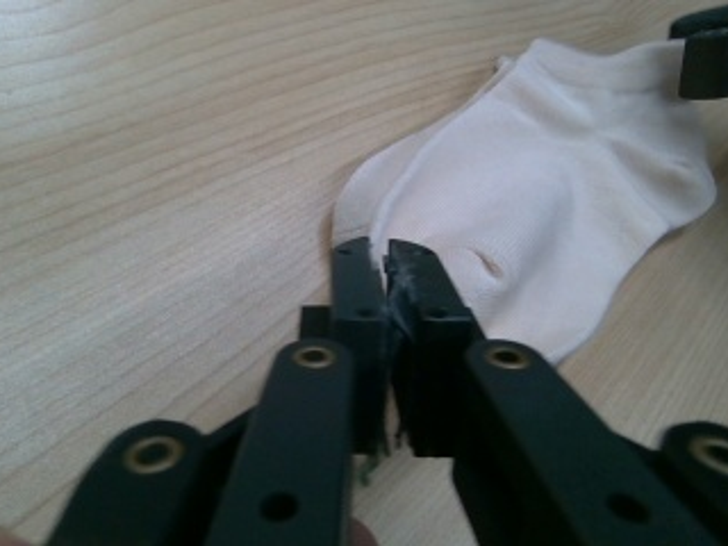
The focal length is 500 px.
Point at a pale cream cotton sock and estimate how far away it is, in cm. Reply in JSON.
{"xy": [542, 185], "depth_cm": 16.7}
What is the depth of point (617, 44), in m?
0.273
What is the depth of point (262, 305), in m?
0.125
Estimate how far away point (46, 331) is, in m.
0.104
